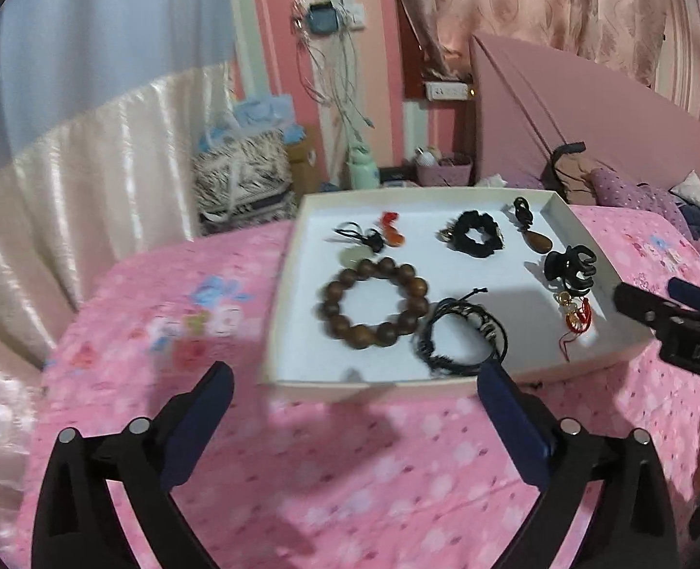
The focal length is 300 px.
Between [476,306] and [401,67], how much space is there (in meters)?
0.92

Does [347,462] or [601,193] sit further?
[601,193]

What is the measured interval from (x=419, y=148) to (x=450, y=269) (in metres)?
0.79

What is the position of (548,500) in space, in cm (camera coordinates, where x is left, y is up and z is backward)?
(-4.2, -4.6, -4.0)

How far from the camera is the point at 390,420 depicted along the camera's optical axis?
191 mm

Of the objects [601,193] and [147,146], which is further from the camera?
[601,193]

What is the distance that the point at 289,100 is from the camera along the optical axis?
84.2cm

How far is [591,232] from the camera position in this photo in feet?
0.96

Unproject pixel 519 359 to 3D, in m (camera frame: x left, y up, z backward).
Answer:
(-0.136, -0.061, -0.207)

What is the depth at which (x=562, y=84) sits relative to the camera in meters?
0.69

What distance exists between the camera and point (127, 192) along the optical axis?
0.39 metres

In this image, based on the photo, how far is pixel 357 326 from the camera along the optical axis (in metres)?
0.23

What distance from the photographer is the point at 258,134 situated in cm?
58.4

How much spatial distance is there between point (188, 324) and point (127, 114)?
0.40m

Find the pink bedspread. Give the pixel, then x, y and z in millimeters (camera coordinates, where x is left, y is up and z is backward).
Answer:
(344, 481), at (4, -127, -163)

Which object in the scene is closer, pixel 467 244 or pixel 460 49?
pixel 467 244

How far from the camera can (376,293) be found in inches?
10.68

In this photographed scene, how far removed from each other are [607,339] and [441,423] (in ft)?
0.60
